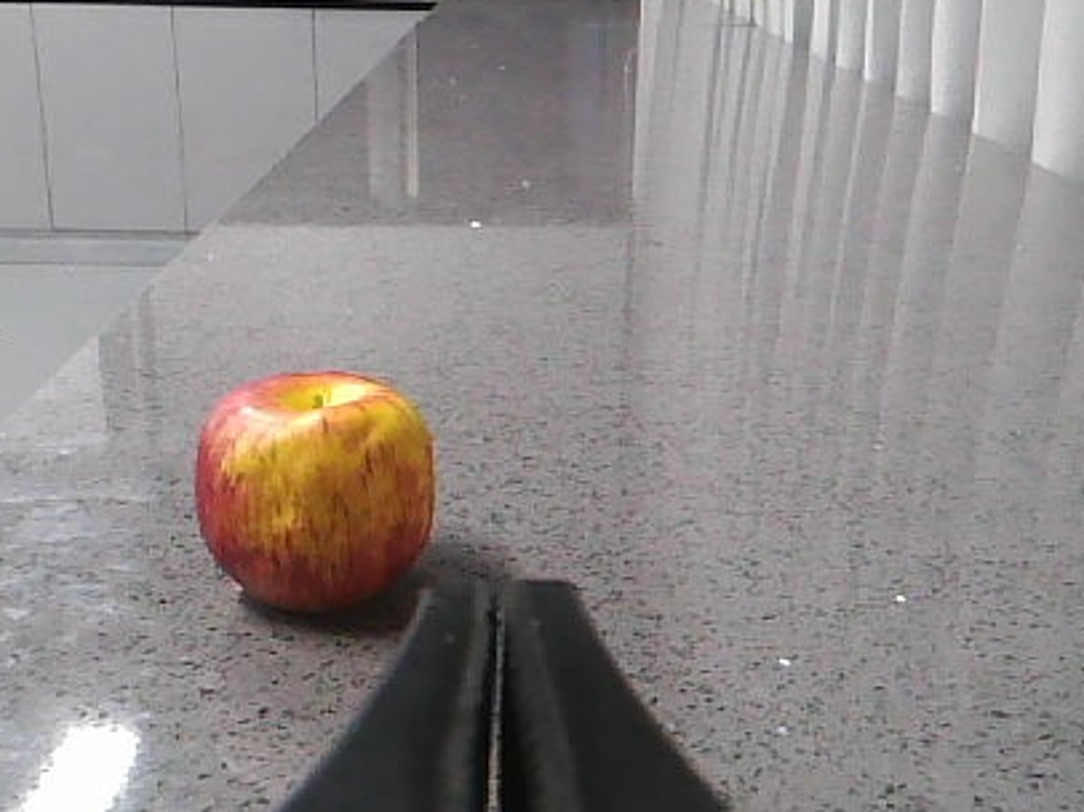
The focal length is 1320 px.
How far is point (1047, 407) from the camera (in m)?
0.581
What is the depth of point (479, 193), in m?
1.013
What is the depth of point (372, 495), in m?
0.382
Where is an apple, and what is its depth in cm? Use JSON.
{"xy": [311, 458], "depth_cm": 37.6}
